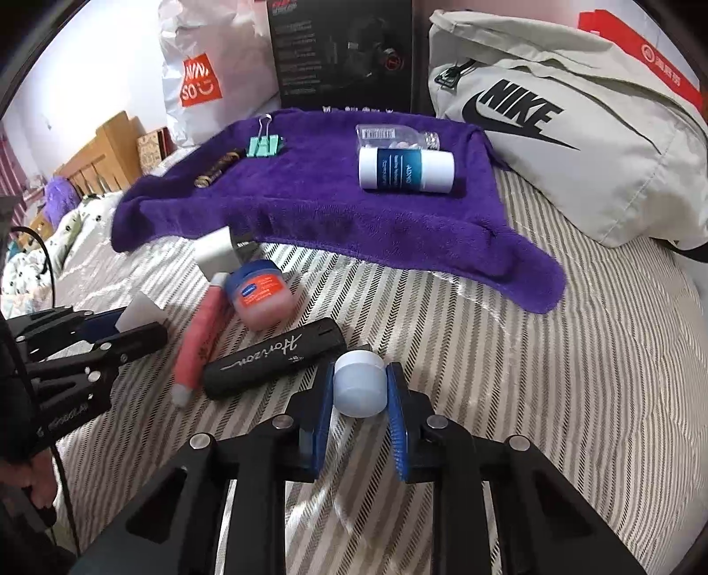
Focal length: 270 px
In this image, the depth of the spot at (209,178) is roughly 9.6 inches.
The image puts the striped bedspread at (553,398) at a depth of 4.4 inches.
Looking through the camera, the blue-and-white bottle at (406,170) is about 7.4 inches away.
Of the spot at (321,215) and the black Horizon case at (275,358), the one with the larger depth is the spot at (321,215).
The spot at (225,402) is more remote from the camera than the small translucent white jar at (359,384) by 0.9 inches.
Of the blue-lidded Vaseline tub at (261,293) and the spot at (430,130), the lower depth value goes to the blue-lidded Vaseline tub at (261,293).
